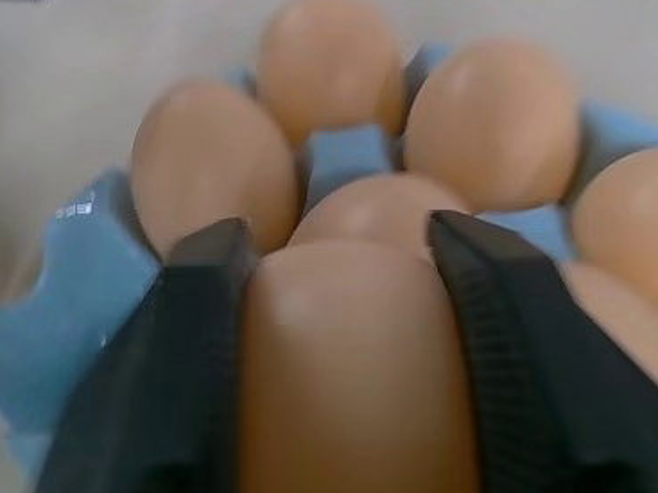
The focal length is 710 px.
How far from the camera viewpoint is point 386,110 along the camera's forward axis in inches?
7.05

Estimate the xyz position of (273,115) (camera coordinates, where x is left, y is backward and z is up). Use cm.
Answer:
(1.4, -17.7, 3.3)

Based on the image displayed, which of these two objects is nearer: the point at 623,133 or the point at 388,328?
the point at 388,328

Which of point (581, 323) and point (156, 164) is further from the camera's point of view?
point (156, 164)

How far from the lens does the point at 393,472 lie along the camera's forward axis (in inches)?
2.87

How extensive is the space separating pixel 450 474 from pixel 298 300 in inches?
0.95

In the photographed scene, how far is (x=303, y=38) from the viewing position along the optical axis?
175 millimetres

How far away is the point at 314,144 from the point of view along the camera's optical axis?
16.6cm

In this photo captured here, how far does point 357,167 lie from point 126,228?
0.175ft

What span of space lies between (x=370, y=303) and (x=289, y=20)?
119 mm

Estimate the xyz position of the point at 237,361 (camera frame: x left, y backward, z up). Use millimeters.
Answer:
(10, -76, -12)

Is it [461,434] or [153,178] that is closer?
[461,434]

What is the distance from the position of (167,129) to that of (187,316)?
0.093 meters

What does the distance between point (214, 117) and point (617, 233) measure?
87 mm

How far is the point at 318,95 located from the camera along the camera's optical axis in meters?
0.173

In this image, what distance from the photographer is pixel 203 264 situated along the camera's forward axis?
79mm

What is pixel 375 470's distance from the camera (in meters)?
0.073

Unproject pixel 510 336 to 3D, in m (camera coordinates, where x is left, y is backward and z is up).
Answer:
(-0.017, -0.068, -0.008)

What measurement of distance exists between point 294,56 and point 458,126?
0.149 feet

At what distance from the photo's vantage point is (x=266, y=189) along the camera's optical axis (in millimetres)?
152

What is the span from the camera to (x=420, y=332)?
0.262ft
